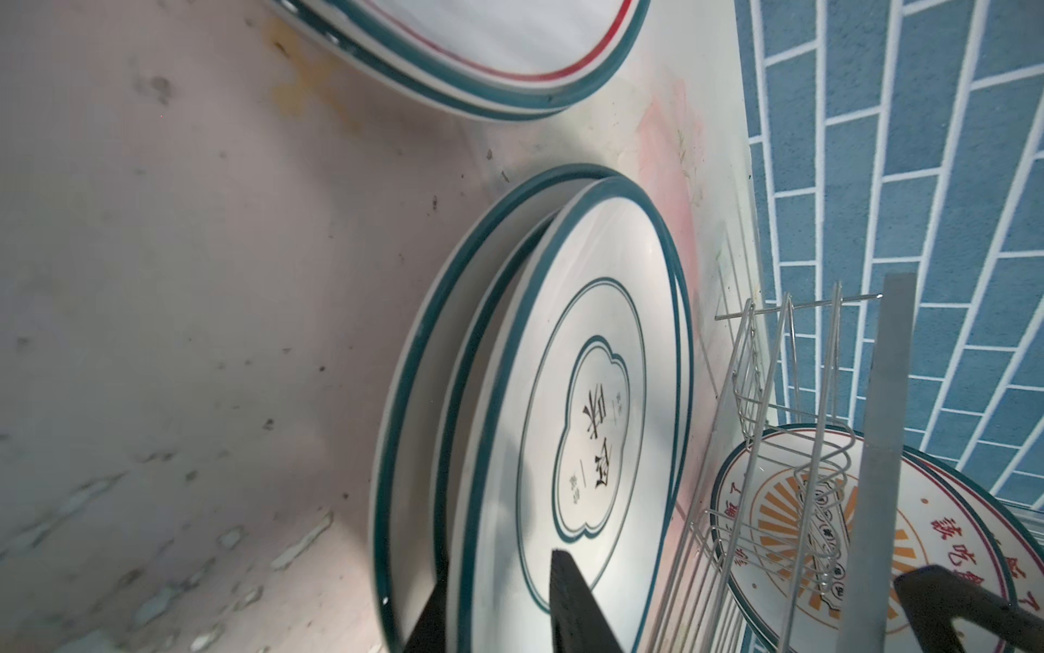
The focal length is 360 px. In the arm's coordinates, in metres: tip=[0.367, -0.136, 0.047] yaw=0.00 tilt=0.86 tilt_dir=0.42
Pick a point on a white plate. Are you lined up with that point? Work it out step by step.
White plate: at (567, 481)
Spot straight below the gripper: (496, 563)
Error right in the image ≈ 0.049 m
Error up in the image ≈ -0.001 m
Image right, in the arm's axes = (cos(yaw), sin(yaw)) = (cos(0.00), sin(0.00)) = (1.000, 0.000)
Image up, in the arm's axes = (-sin(yaw), cos(yaw)) = (0.000, 1.000)
Move = error right × image right + error up × image up = 0.049 × (1.000, 0.000) + (-0.001) × (0.000, 1.000) = (0.049, -0.001) m
Target = tip + move = (0.367, -0.136) + (0.049, -0.001) = (0.416, -0.137) m
Length of the move = √(0.049² + (-0.001)²) = 0.049 m
Lined up (within 0.02 m)? 0.049 ≥ 0.02, so no
